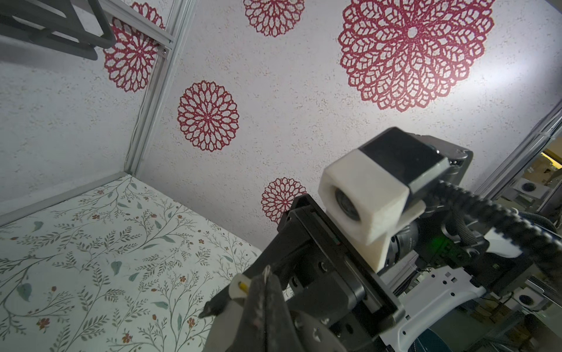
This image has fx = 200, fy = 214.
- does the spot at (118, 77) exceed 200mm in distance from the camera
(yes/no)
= yes
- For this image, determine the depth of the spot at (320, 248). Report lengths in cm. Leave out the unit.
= 14.1
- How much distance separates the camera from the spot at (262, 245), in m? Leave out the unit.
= 0.753
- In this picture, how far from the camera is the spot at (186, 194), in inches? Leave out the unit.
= 28.9
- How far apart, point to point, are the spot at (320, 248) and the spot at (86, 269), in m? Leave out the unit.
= 0.456
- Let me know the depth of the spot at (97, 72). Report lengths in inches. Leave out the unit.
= 17.6
